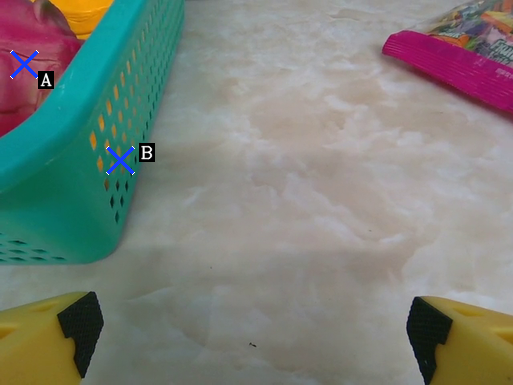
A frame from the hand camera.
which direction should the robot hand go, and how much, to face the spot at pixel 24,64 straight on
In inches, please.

4.9 inches to the left, 2.4 inches up

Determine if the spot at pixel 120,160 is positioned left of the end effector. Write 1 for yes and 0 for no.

1

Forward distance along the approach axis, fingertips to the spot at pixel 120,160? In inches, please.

approx. 3.4 inches

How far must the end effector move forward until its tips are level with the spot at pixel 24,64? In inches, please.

approx. 4.4 inches

